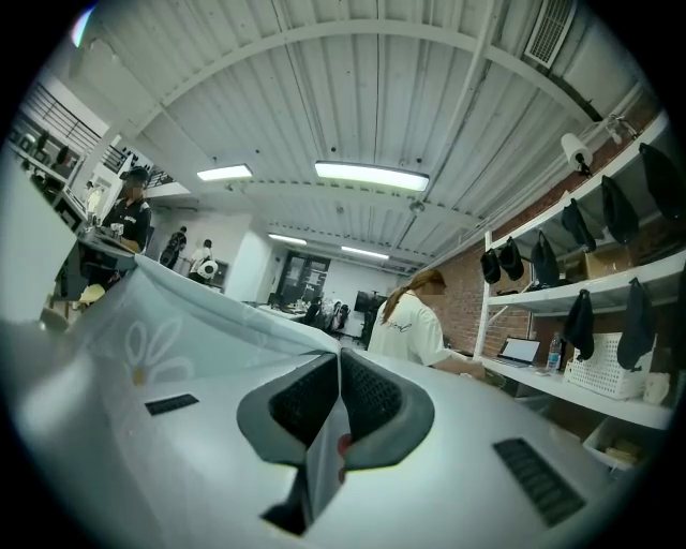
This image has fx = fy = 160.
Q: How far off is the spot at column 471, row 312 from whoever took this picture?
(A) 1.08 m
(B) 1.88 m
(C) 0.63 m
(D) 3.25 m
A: (B)
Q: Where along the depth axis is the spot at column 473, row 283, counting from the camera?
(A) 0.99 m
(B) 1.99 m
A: (B)
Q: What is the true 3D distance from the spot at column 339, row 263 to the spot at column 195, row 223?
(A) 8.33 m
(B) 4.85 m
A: (B)
